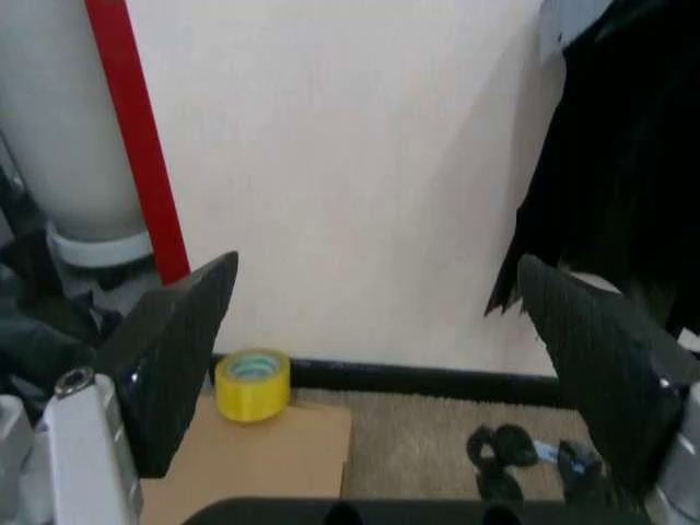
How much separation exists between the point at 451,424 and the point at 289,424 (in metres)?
0.275

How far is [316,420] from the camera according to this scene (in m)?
0.552

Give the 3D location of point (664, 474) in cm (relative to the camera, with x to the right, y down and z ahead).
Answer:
(6.8, 3.3, 7.5)

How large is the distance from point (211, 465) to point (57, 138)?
1.871 feet

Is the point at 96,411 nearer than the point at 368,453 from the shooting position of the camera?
Yes

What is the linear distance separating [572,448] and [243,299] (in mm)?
564

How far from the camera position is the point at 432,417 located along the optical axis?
24.13 inches

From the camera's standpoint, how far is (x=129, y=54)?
564 millimetres

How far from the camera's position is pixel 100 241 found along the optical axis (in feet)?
2.644

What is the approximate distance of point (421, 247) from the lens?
52.1 cm

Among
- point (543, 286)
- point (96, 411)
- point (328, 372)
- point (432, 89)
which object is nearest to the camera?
point (96, 411)

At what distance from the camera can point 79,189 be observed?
0.727m

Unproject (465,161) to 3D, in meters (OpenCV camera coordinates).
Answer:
(0.154, -0.104, 0.460)

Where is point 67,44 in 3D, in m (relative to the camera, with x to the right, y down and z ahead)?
(-0.497, -0.297, 0.615)

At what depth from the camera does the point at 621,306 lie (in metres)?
0.090

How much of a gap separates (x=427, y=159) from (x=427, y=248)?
10.4cm

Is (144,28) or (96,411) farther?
(144,28)

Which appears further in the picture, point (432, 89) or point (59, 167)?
point (59, 167)

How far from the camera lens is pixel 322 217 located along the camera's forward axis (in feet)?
1.694

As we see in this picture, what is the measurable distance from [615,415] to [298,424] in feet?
1.673

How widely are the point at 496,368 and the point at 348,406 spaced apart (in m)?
0.263

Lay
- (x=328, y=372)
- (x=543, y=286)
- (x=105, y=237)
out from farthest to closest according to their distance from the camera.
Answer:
(x=105, y=237) → (x=328, y=372) → (x=543, y=286)

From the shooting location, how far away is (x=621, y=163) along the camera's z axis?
0.345 meters
